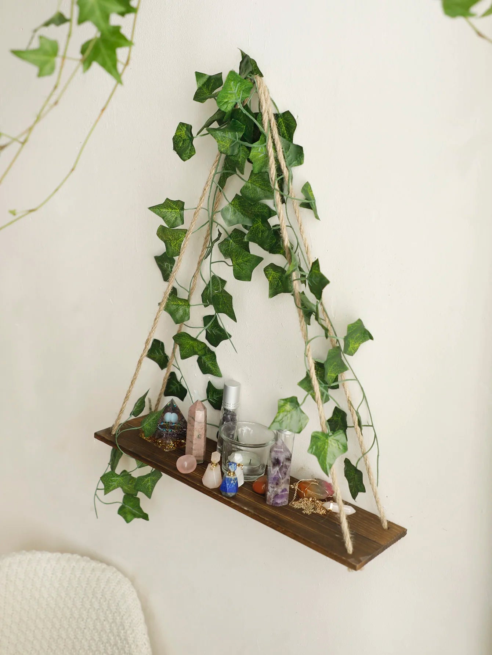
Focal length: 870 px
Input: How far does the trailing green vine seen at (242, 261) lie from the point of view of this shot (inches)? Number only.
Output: 39.0
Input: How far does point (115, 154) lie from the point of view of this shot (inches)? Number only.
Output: 46.3
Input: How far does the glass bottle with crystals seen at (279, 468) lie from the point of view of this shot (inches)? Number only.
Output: 37.8
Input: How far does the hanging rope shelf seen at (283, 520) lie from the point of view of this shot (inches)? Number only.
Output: 36.9
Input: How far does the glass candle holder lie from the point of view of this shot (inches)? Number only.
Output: 40.0
